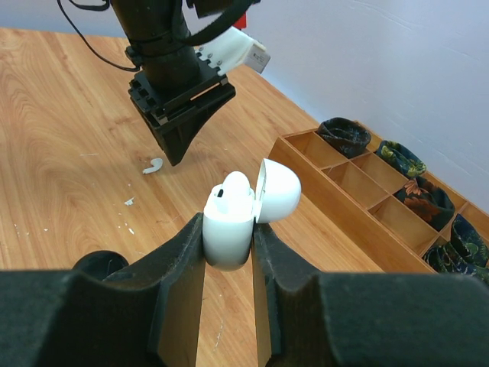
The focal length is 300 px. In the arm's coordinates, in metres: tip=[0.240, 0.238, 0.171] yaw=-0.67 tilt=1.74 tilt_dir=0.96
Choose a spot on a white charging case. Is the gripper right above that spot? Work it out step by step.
White charging case: at (231, 214)
Where the gripper would land: (229, 220)
Gap right in the picture ~ -0.006 m
Gap up in the picture ~ -0.017 m, ignoring height (the point only appears above the landing spot because of the viewpoint)
Picture right, in the arm's axes = (cos(yaw), sin(yaw)) = (cos(-0.67), sin(-0.67)) = (0.784, -0.621)
Picture up, in the arm's axes = (-sin(yaw), cos(yaw)) = (0.621, 0.784)
Move = gap right * picture right + gap up * picture up = -0.006 * (0.784, -0.621) + (-0.017) * (0.621, 0.784) = (-0.015, -0.010) m
New position = tip + move = (0.240, 0.238) + (-0.015, -0.010) = (0.225, 0.228) m
Distance to move = sqrt((-0.015)**2 + (-0.010)**2) = 0.018 m
Lined up (within 0.02 m)? 0.018 < 0.02, so yes
